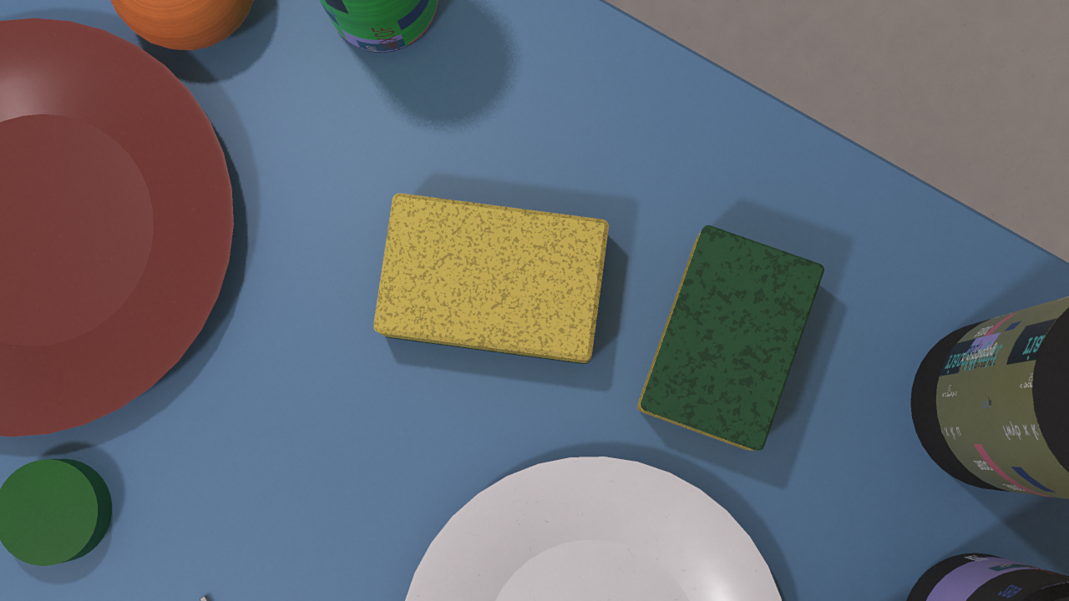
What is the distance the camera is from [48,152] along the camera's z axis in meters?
0.586

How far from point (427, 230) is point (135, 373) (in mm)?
147

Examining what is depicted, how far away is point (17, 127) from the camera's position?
588mm

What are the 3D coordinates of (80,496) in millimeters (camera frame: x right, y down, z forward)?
(-202, 87, 554)

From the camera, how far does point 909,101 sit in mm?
1409

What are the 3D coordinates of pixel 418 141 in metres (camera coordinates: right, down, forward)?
(-0.054, -0.075, 0.585)

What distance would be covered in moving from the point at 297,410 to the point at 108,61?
184mm

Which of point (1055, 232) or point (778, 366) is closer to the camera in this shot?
point (778, 366)

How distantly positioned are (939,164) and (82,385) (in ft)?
3.551

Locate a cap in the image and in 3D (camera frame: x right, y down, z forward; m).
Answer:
(53, 511), at (-0.214, 0.094, 0.553)

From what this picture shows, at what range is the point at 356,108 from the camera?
23.15 inches

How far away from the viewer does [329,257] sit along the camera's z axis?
0.580 m

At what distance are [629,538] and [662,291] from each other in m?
0.113

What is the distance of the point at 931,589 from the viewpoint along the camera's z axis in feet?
1.731

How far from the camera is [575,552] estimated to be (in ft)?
1.831

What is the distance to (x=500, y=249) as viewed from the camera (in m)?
0.548

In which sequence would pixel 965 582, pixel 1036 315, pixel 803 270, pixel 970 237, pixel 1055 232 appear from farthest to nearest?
pixel 1055 232 > pixel 970 237 > pixel 803 270 > pixel 965 582 > pixel 1036 315

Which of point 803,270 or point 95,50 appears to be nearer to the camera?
point 803,270
